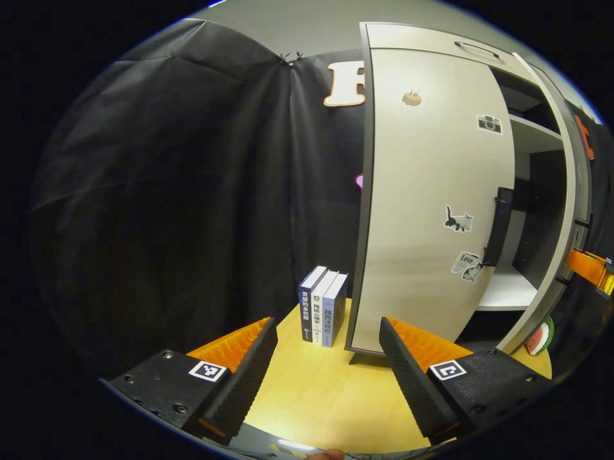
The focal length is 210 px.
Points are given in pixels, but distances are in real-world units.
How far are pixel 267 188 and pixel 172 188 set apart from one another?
41.1 cm

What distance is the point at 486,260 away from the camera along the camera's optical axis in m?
0.227

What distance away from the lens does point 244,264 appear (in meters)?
0.720

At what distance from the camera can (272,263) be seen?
872mm

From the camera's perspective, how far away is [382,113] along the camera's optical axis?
0.276 meters

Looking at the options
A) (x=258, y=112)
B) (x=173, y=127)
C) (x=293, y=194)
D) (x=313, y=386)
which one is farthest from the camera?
(x=293, y=194)

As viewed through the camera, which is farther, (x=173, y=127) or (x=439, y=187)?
(x=173, y=127)

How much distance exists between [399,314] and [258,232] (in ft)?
1.931

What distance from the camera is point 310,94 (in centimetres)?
75.3

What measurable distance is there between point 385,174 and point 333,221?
58.0 cm

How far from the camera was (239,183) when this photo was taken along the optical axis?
63.1 cm

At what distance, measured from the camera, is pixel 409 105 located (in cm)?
25.1

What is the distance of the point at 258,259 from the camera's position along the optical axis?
31.03 inches

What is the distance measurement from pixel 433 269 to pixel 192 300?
0.613 meters

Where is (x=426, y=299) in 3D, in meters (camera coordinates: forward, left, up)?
(0.327, -0.231, -0.157)

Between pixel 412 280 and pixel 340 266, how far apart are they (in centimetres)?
60.4

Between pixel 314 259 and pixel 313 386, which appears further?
pixel 314 259

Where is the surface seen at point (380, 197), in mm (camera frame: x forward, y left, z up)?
(320, -121, 62)

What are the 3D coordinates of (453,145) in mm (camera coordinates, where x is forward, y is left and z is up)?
(238, -230, 157)

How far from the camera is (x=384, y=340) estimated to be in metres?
0.120

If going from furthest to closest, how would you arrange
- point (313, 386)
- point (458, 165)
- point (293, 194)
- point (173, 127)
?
point (293, 194) → point (313, 386) → point (173, 127) → point (458, 165)

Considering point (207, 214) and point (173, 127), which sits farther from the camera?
point (207, 214)

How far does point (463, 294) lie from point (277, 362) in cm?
60.5
